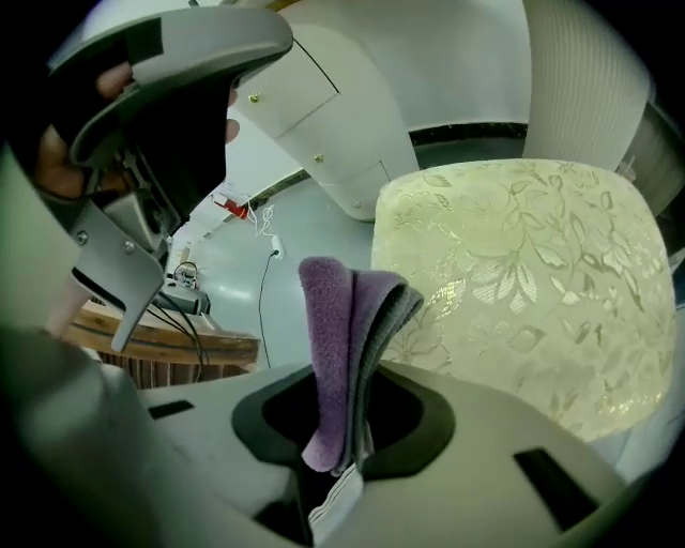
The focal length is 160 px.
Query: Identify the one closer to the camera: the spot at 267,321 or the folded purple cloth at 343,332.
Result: the folded purple cloth at 343,332
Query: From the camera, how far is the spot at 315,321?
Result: 77mm
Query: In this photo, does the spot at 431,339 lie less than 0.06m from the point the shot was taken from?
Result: no
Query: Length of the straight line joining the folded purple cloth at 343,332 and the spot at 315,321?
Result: 15mm
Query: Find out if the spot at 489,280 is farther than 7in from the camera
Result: no
